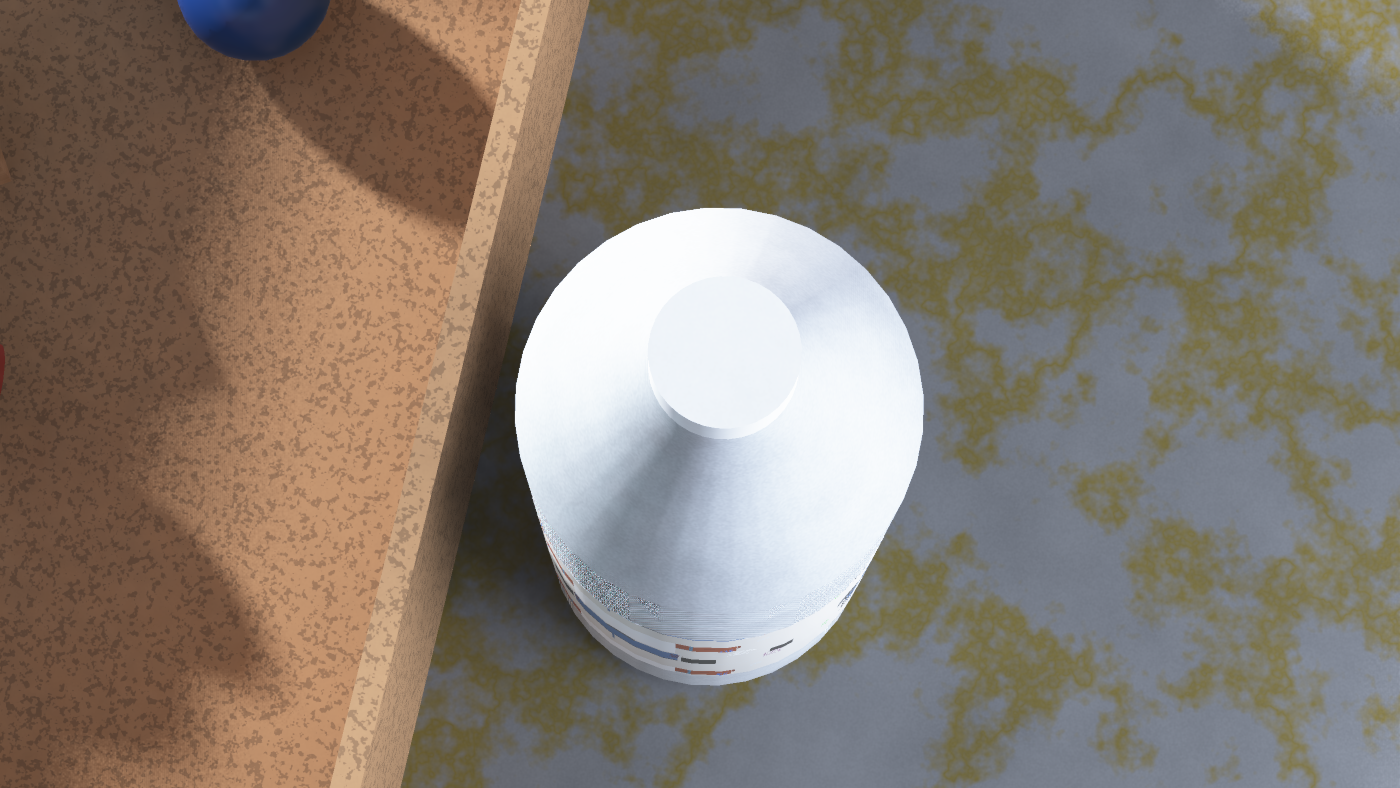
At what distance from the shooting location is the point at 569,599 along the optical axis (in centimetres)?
100.5

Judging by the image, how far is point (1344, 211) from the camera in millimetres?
1052

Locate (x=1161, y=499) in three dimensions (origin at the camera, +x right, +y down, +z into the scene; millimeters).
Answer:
(128, 29, 1040)

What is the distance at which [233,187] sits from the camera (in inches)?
41.25

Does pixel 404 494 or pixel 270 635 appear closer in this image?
pixel 404 494

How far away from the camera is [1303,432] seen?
3.423 feet

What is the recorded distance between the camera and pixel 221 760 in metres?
1.025

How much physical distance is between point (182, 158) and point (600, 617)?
0.208 metres

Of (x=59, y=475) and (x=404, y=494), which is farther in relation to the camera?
(x=59, y=475)

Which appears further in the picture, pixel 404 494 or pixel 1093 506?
pixel 1093 506

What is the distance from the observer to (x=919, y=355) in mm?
1046

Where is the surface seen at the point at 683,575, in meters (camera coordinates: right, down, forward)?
(-0.003, 0.038, 0.792)

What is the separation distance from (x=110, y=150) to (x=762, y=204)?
0.183m

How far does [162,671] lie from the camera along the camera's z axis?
40.48 inches

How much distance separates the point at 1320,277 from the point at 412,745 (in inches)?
11.17

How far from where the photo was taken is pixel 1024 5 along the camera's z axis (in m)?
1.060

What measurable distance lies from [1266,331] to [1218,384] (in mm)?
20
